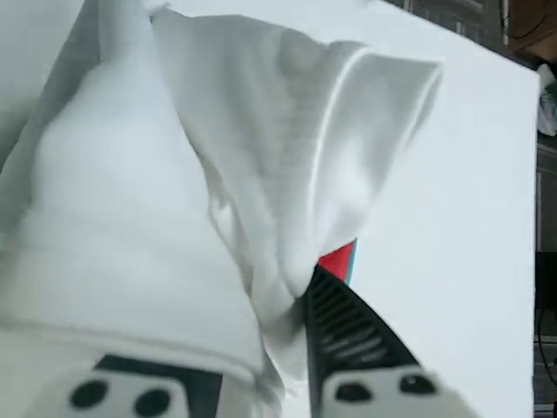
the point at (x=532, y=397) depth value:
35.9 cm
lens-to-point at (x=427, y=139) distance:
34.7 cm
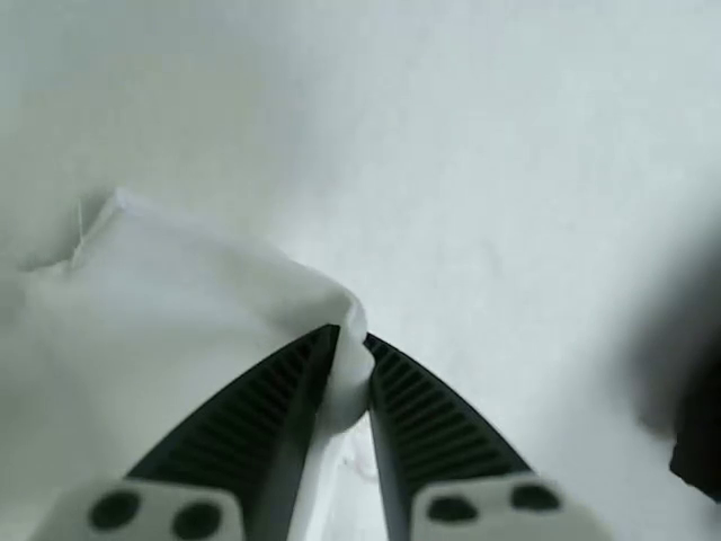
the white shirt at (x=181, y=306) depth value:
14.6 cm
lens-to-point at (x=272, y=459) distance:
7.9 cm
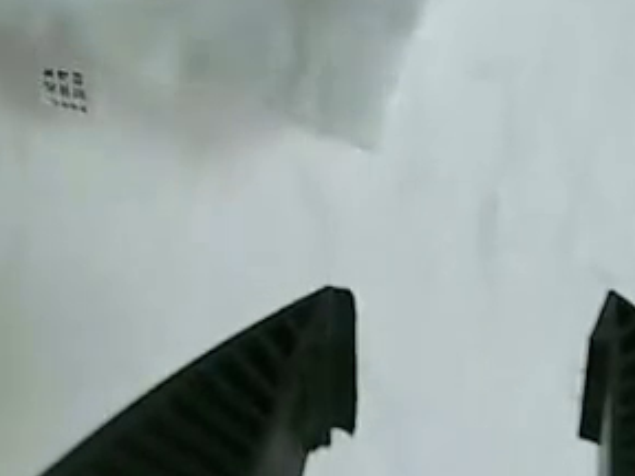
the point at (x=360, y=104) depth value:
21.1 cm
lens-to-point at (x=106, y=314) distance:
21.2 cm
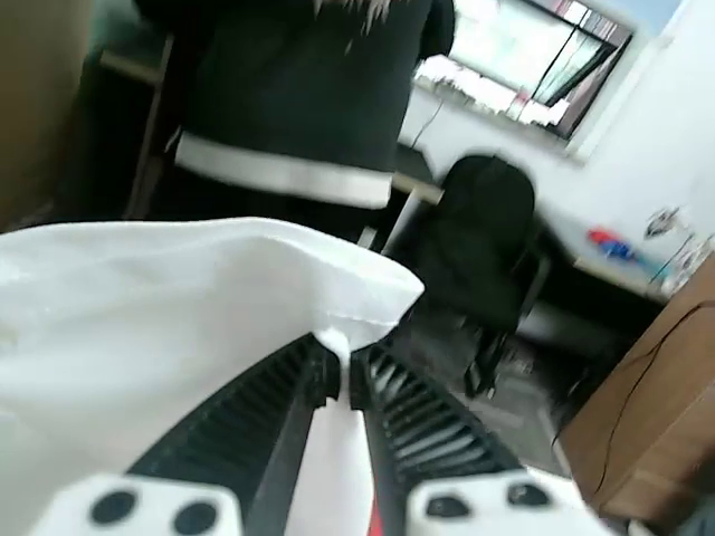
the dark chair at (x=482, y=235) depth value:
201.5 cm
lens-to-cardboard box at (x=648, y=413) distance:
169.9 cm
